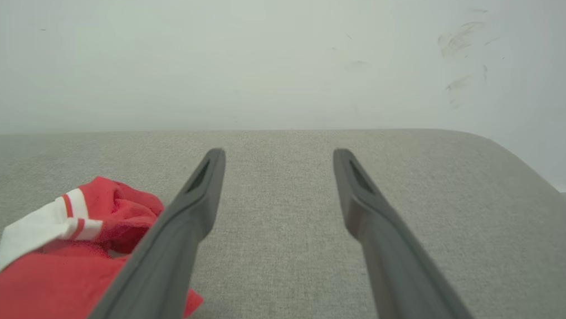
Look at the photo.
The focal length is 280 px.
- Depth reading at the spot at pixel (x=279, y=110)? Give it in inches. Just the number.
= 24
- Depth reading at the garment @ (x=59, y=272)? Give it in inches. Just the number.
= 6
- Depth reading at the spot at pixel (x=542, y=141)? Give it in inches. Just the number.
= 25
